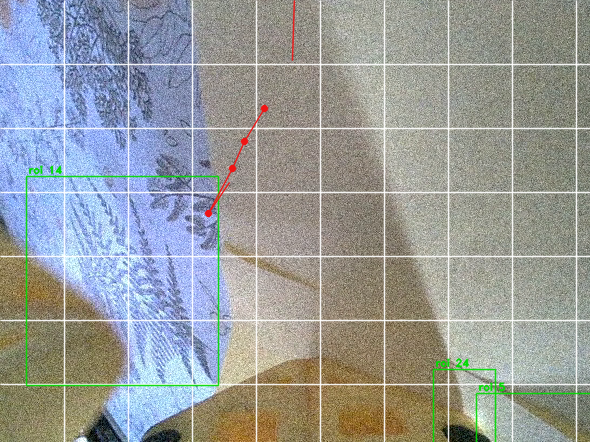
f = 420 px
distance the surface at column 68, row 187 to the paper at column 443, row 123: 205 millimeters
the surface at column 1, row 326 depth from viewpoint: 63 millimeters
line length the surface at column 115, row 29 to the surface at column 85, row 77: 36 millimeters
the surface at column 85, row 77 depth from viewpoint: 142 millimeters
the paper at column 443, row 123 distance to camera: 52 millimeters
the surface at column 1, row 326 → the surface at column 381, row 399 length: 61 millimeters
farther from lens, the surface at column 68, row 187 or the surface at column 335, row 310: the surface at column 68, row 187
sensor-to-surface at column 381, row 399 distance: 71 millimeters
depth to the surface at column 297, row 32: 65 millimeters
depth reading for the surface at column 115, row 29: 113 millimeters
